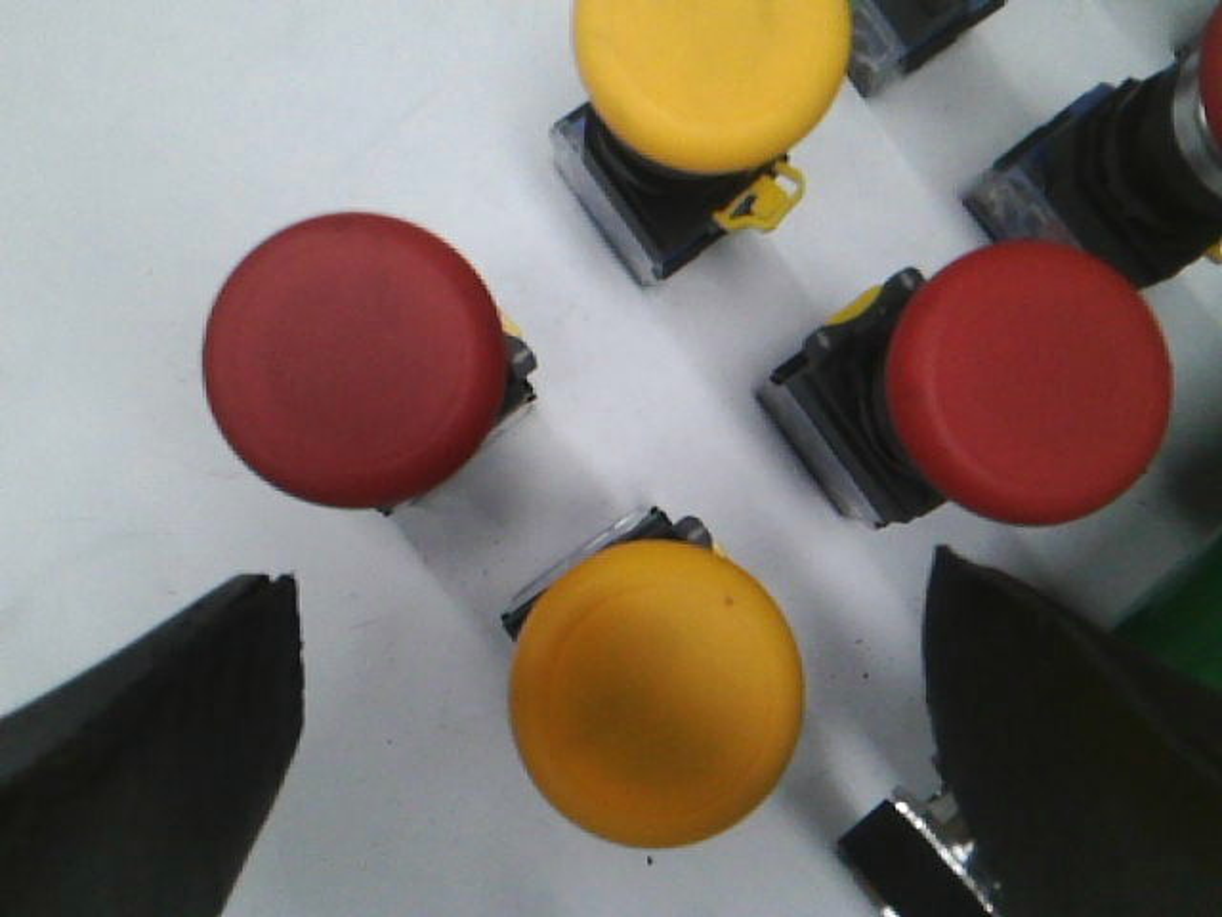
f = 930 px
(1) In top-left-origin pixel coordinates, would checking whether the y of the red button at x=354, y=348 is below the y of the yellow button at x=655, y=692 numerically return true?
(A) yes
(B) no
Solution: (A) yes
(2) If I push the red button at x=354, y=348 from its right side, will it move toward the centre or away from the centre of the photo?
(A) away from the centre
(B) toward the centre
Solution: (A) away from the centre
(3) Seen from the camera, is the motion right or left when the hand shifts sideways from where the yellow button at x=655, y=692 is to where the red button at x=354, y=348 is?
(A) left
(B) right
Solution: (A) left
(4) Suppose the gripper picks items starting from the bottom of the frame and working up. Which of the yellow button at x=655, y=692 or the red button at x=354, y=348 does it pick first?
(A) the yellow button
(B) the red button
Solution: (A) the yellow button
